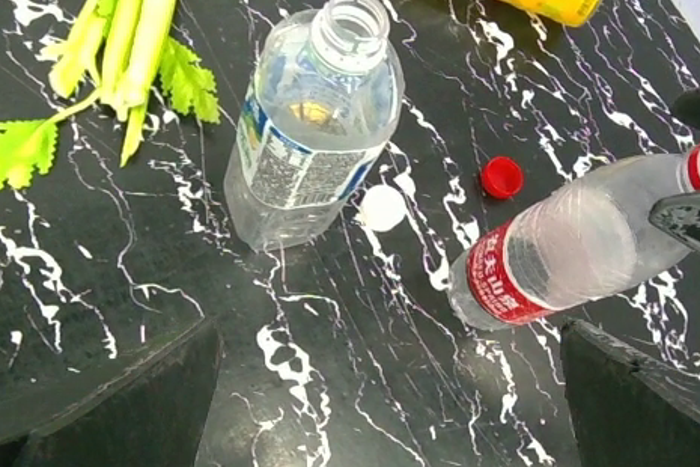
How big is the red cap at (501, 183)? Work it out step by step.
Real size: about 3.7 cm
Edge pixels: (501, 157), (501, 201)
Size in pixels = 201 - 157 = 44 px
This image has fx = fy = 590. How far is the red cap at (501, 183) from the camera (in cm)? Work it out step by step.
Depth = focal length * real size / size in pixels = 590 * 3.7 / 44 = 49.6 cm
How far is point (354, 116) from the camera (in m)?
0.25
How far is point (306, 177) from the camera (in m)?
0.28
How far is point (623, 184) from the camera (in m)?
0.26
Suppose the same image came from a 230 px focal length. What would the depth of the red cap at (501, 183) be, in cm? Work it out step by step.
Depth = focal length * real size / size in pixels = 230 * 3.7 / 44 = 19.3 cm
